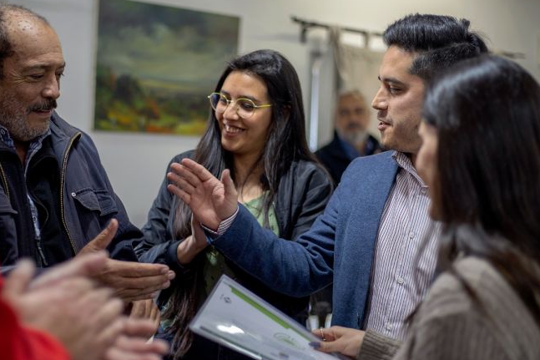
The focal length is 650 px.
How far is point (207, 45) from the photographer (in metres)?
5.09

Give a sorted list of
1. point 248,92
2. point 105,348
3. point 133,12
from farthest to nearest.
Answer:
point 133,12 → point 248,92 → point 105,348

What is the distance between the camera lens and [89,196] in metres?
2.05

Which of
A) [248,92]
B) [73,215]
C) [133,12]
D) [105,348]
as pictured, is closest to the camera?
[105,348]

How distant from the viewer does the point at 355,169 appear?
6.70 ft

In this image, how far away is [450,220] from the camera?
1.15 m

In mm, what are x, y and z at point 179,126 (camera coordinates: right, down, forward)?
(-708, -416, 5022)

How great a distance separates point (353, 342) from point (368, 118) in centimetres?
407

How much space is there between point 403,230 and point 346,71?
4.12 metres

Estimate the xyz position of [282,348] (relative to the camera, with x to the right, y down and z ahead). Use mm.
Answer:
(27, 362, 1386)

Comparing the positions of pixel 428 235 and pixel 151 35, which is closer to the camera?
pixel 428 235

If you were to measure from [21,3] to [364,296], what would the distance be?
11.1ft

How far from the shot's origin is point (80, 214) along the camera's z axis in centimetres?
202

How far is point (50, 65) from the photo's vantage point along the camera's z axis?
198 cm

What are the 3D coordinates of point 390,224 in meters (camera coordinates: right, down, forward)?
(0.34, 0.13, 1.84)

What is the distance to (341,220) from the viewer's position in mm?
1953

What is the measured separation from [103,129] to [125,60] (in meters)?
0.53

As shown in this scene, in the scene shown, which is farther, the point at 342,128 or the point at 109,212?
the point at 342,128

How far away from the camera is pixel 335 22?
583 cm

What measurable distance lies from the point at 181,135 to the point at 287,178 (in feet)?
9.37

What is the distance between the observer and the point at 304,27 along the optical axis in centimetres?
557

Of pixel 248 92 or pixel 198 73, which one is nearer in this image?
pixel 248 92

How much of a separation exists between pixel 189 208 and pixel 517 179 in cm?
120
